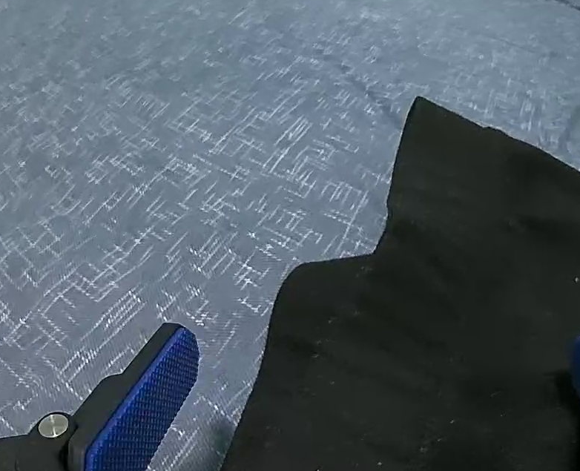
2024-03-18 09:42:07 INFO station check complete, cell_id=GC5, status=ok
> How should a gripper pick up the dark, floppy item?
Pinch an edge and lift gently
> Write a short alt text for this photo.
A black piece of cloth lies on a blue-grey patterned surface near a gripper.
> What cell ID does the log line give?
GC5
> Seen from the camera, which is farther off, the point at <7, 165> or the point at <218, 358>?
the point at <7, 165>
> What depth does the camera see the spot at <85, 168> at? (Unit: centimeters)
24 centimetres
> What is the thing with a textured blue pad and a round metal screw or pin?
A gripper finger
